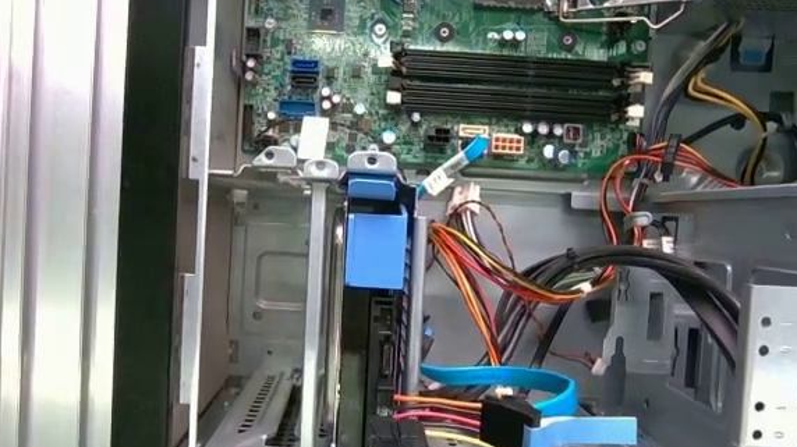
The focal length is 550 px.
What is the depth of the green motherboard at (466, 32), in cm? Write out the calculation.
True span ~ 24.1 cm
Edges: (245, 32), (647, 32)
Span in the image = 647 - 245 = 402 px
Distance from the camera = focal length * true span / span in the image = 550 * 24.1 / 402 = 33.0 cm
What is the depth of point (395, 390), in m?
0.202
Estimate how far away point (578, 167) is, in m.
0.334
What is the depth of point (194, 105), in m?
0.183
